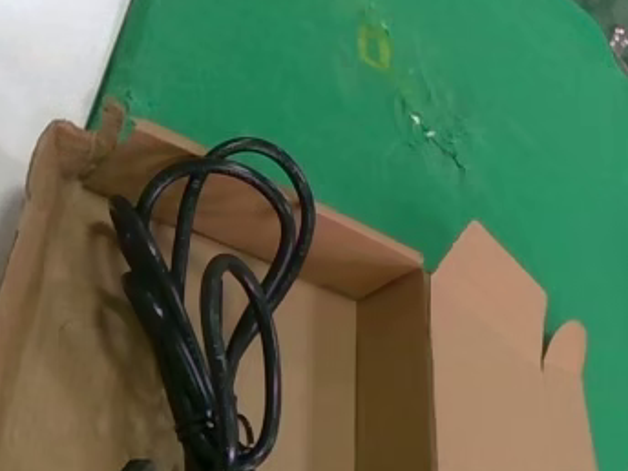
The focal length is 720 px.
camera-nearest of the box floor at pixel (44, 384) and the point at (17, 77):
The box floor at pixel (44, 384).
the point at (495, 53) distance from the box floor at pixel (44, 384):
20.2 inches.
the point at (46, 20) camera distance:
14.2 inches.
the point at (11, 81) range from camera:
13.2 inches.
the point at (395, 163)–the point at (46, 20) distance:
9.5 inches.
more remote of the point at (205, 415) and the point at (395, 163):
The point at (395, 163).
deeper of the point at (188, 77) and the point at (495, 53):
The point at (495, 53).
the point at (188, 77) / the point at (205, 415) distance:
7.7 inches.
